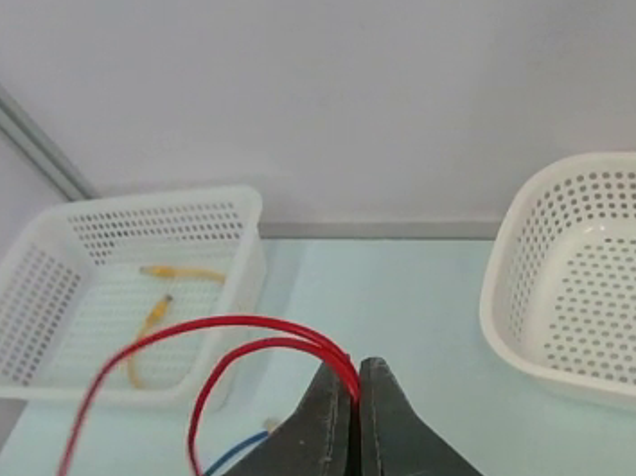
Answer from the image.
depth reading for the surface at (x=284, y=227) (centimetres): 89
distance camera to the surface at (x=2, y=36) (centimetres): 78
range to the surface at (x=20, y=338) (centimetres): 86
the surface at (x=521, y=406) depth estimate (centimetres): 61
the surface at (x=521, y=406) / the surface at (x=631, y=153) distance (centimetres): 25
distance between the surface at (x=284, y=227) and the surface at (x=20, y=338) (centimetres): 35
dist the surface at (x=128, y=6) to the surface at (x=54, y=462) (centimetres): 49
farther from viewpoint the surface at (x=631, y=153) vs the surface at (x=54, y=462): surface at (x=54, y=462)
